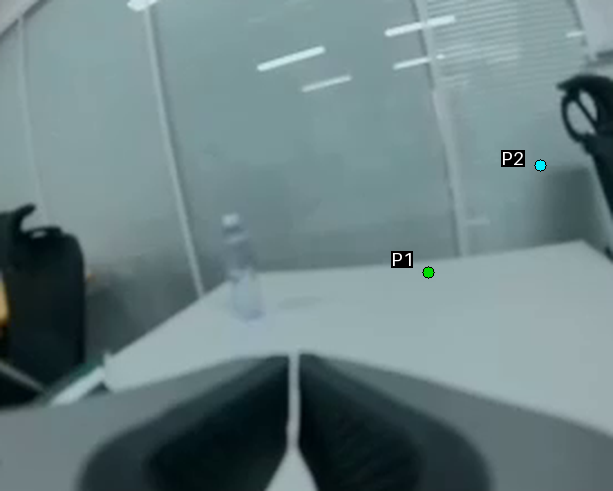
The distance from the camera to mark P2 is 93.4cm.
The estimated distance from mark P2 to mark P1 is 57.1cm.
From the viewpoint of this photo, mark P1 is 78.8cm away.
